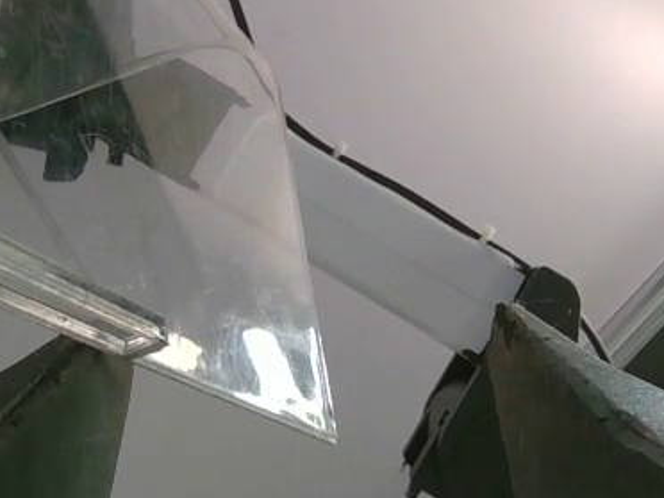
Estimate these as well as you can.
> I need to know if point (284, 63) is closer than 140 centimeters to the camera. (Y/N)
Y
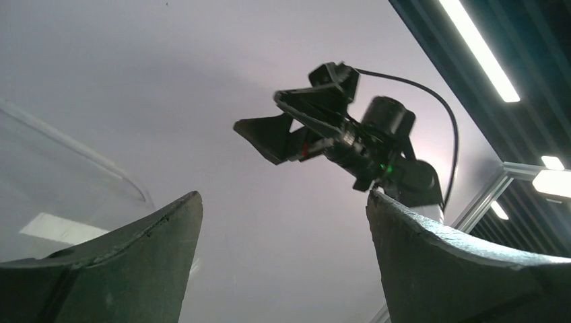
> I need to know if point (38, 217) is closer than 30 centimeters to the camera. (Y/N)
N
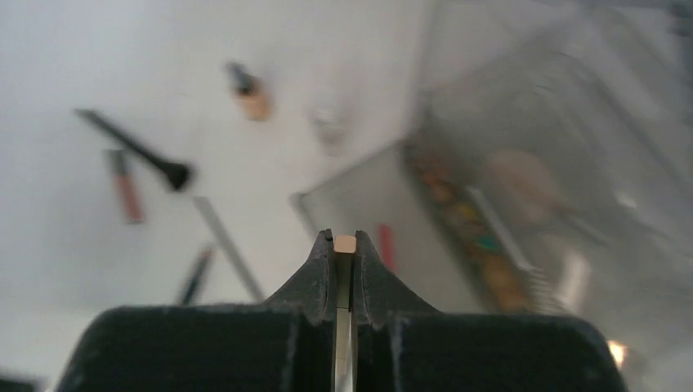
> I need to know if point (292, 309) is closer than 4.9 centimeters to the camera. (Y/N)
Y
